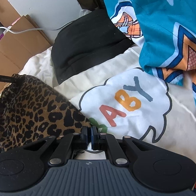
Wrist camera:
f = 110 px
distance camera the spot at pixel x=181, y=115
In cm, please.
13.2 centimetres
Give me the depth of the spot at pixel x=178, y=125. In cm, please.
12.6 centimetres
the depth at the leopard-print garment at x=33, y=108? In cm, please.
23.0 centimetres
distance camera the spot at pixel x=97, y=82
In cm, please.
22.3 centimetres
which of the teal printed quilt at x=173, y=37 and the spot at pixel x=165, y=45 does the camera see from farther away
the spot at pixel x=165, y=45
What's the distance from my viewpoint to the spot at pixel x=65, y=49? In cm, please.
27.0 centimetres
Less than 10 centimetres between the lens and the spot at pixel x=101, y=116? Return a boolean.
false
